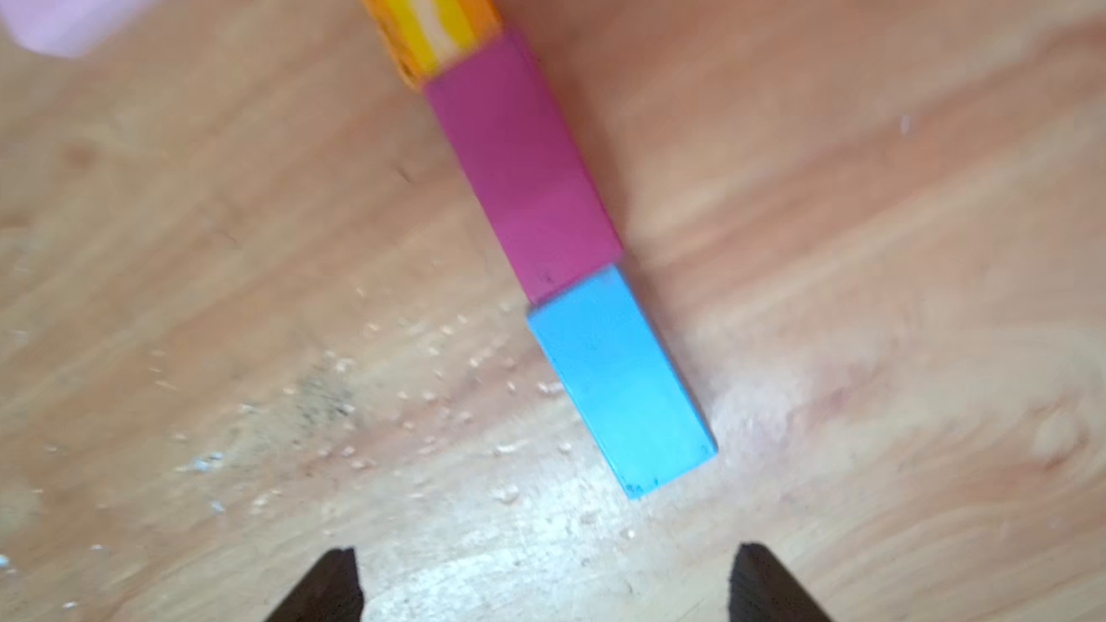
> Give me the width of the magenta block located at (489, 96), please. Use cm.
2.8 centimetres.
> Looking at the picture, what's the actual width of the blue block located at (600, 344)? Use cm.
2.7 centimetres.
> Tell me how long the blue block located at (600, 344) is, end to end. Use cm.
5.7 centimetres.
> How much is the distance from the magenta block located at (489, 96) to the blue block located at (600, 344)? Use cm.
6.6 centimetres.
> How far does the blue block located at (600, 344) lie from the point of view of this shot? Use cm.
15.0 centimetres.
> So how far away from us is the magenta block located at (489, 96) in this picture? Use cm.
14.1 centimetres.
